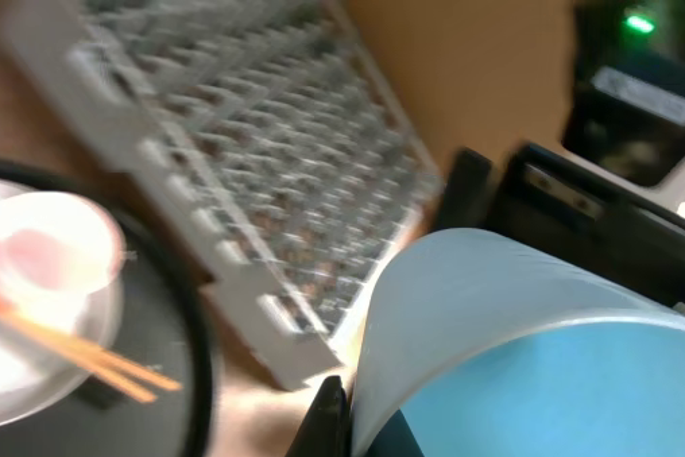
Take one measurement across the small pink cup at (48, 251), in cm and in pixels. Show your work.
Real size: about 9.9 cm
Edges: (17, 308), (79, 196)
Size in the image = sqrt((79 - 17)^2 + (308 - 196)^2) = 128 px
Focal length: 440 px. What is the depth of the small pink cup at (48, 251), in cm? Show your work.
Distance from the camera = focal length * real size / size in the image = 440 * 9.9 / 128 = 34.0 cm
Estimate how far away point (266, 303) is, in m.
0.465
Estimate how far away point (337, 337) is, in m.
0.572
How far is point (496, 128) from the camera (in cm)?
80.0
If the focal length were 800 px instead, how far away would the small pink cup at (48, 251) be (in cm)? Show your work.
Distance from the camera = focal length * real size / size in the image = 800 * 9.9 / 128 = 61.9 cm
